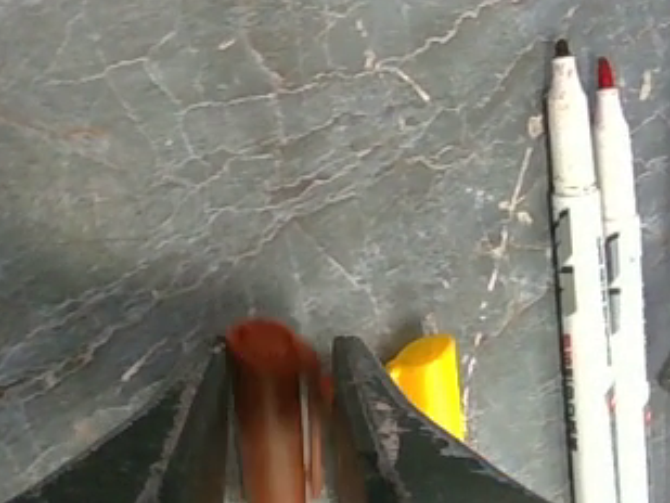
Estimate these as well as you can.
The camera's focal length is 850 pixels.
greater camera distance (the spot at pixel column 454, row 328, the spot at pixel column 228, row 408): the spot at pixel column 454, row 328
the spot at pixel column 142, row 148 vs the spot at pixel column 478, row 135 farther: the spot at pixel column 478, row 135
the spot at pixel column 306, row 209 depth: 157 millimeters
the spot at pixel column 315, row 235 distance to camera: 159 millimeters
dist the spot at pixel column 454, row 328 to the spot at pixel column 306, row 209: 45 millimeters
